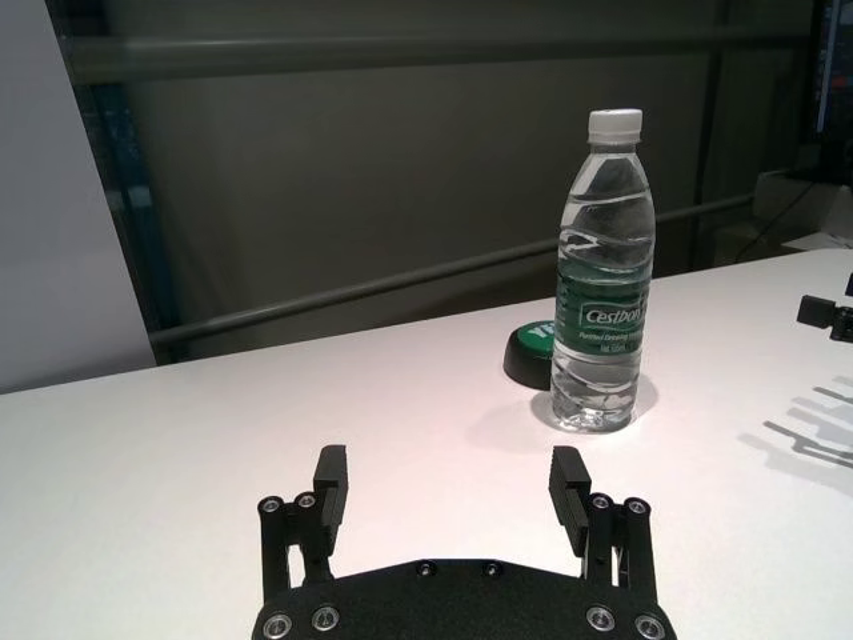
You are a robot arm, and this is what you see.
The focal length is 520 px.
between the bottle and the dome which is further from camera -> the dome
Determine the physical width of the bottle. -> 64 mm
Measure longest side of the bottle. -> 236 mm
